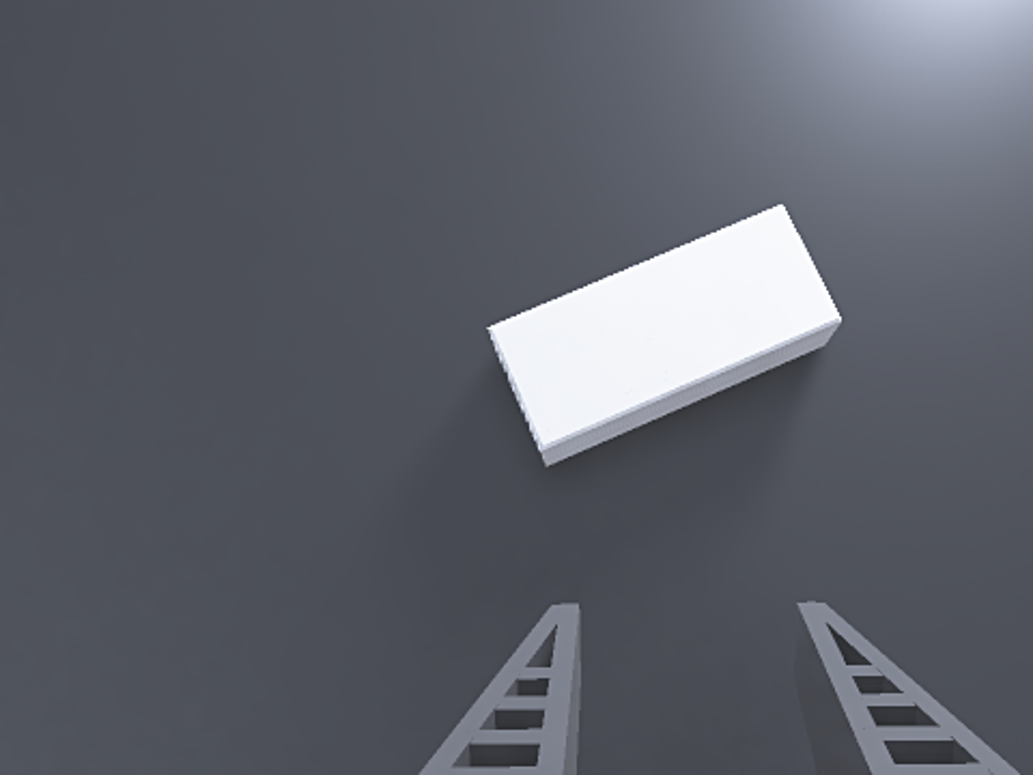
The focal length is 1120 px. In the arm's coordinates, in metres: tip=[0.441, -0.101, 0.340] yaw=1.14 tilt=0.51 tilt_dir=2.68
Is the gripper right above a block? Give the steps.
Block: at (663, 334)
Going straight down, the gripper lands at: (641, 650)
Error right in the image ≈ 0.009 m
Error up in the image ≈ 0.110 m
Image right, in the arm's axes = (cos(yaw), sin(yaw)) = (cos(1.14), sin(1.14)) = (0.418, 0.909)
Image up, in the arm's axes = (-sin(yaw), cos(yaw)) = (-0.909, 0.418)
Move = error right × image right + error up × image up = 0.009 × (0.418, 0.909) + 0.110 × (-0.909, 0.418) = (-0.096, 0.054) m
Goal = tip + move = (0.441, -0.101) + (-0.096, 0.054) = (0.345, -0.047) m
Distance to move = √((-0.096)² + 0.054²) = 0.110 m
Lined up (within 0.02 m)? 0.110 ≥ 0.02, so no
